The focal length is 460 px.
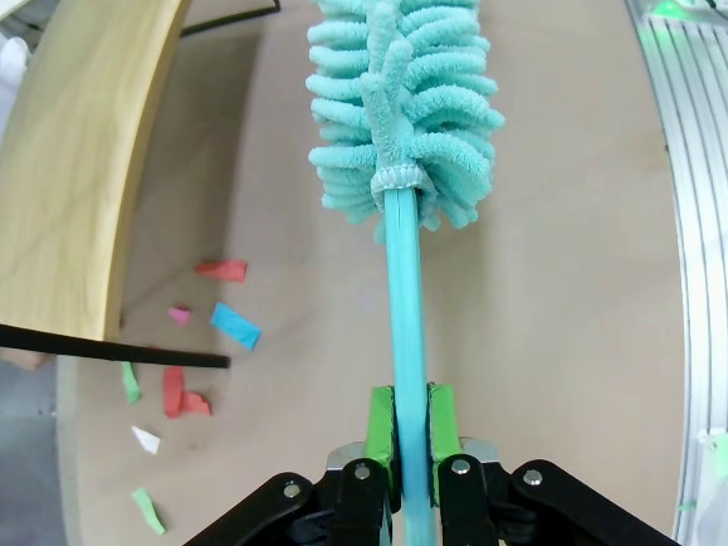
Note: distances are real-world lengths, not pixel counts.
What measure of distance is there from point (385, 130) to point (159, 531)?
0.440 meters

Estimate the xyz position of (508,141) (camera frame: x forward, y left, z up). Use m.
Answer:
(0.380, -0.127, 0.117)

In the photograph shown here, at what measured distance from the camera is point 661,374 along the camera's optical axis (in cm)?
31.0

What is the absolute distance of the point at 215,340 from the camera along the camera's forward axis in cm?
40.1

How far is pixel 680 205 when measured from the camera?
46.4 cm

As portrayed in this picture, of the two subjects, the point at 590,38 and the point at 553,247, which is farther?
the point at 590,38

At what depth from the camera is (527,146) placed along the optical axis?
1.233ft

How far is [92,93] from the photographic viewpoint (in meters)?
0.293

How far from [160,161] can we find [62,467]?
1.562 m

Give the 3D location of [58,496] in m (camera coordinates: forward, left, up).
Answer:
(1.364, 1.220, -0.866)

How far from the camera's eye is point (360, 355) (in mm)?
369

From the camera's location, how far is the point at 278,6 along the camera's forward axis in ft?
1.545

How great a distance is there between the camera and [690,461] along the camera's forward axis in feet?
1.298

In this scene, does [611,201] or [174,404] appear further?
[174,404]

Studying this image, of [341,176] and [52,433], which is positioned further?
[52,433]

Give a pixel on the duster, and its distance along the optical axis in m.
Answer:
[401,97], 0.125 m

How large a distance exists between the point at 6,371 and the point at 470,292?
2.058 metres

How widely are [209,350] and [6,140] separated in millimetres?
284
